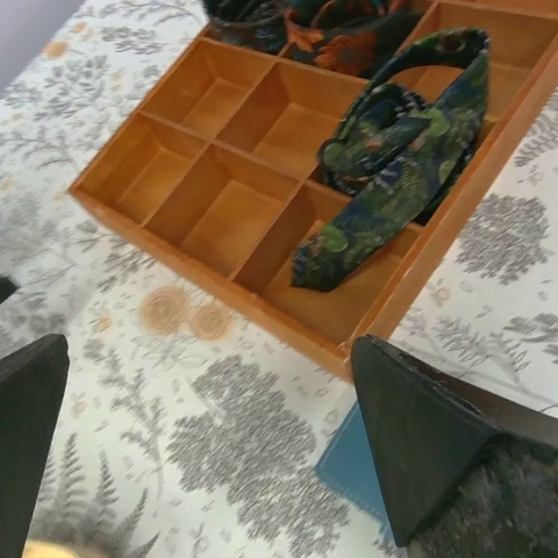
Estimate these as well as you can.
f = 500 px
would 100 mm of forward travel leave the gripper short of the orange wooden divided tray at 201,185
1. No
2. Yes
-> 2.
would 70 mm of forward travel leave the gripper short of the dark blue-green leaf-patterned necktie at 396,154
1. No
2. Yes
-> 2.
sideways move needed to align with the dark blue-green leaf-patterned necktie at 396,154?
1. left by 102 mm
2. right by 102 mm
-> 2.
